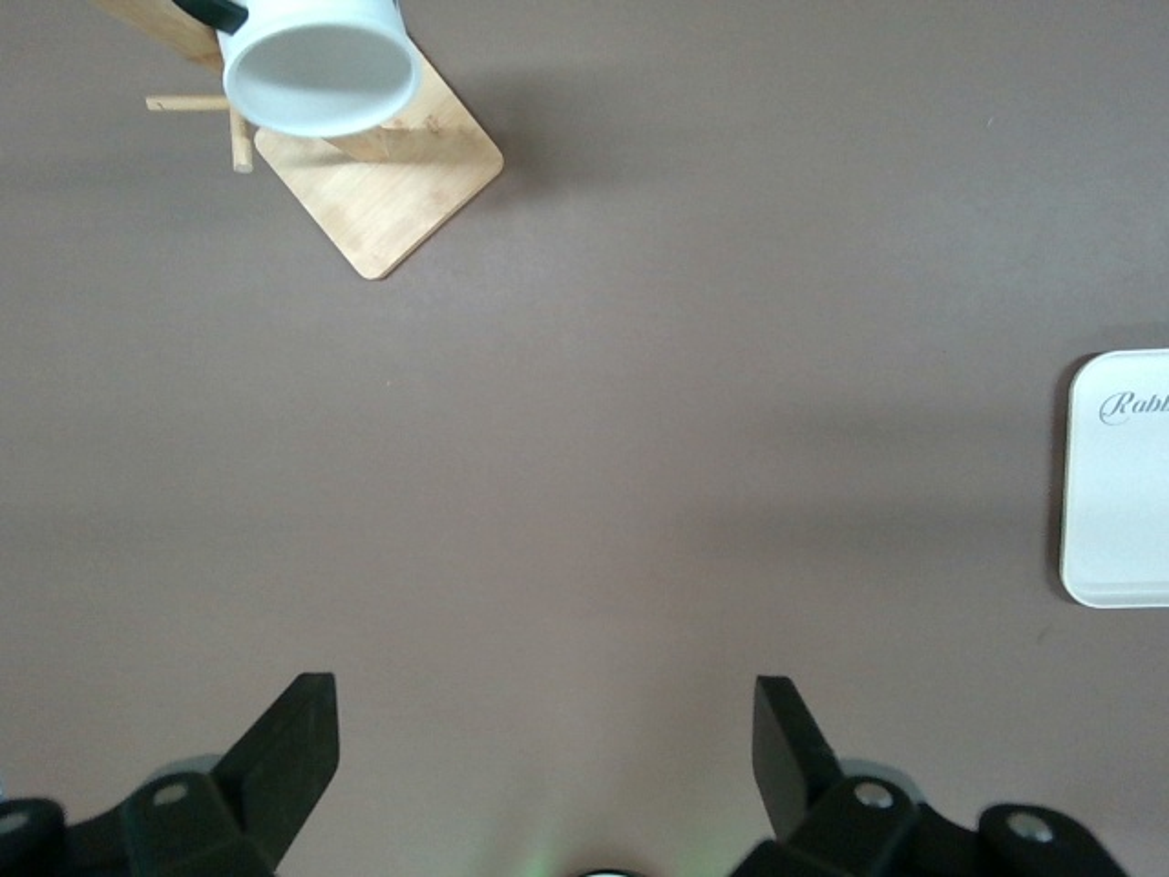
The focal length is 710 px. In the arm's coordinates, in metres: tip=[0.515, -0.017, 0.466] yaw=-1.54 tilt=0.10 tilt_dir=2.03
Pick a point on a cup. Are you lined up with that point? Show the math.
Cup: at (315, 68)
Spot straight below the gripper: (626, 447)
Error right in the picture: about -0.142 m
Error up in the picture: about 0.226 m
Picture right, in the arm's axes = (cos(yaw), sin(yaw)) = (cos(-1.54), sin(-1.54)) = (0.031, -1.000)
Picture up, in the arm's axes = (-sin(yaw), cos(yaw)) = (1.000, 0.031)
Move = error right * picture right + error up * picture up = -0.142 * (0.031, -1.000) + 0.226 * (1.000, 0.031) = (0.222, 0.149) m
Target = tip + move = (0.515, -0.017) + (0.222, 0.149) = (0.737, 0.132) m
Distance to move = sqrt(0.222^2 + 0.149^2) = 0.267 m
Lined up (within 0.02 m)? 0.267 >= 0.02, so no
